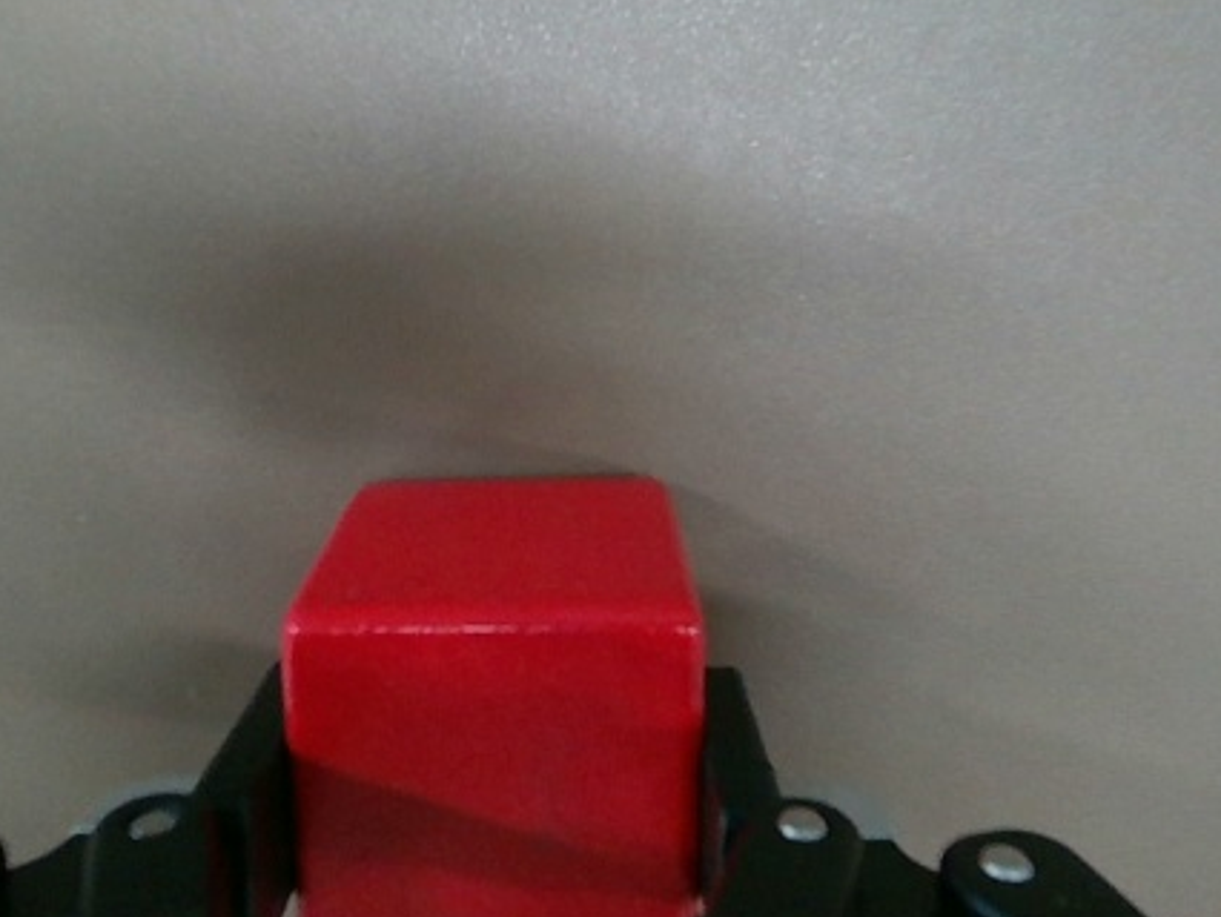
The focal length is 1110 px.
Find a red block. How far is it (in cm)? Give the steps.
Location: (491, 634)
Edges: (288, 726), (700, 726)
Span in pixels = 700 - 288 = 412 px
Real span ~ 4.8 cm
Depth = focal length * real span / span in pixels = 1110 * 4.8 / 412 = 12.9 cm
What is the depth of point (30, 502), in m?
0.177
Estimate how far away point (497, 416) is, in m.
0.176
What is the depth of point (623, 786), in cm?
13.0
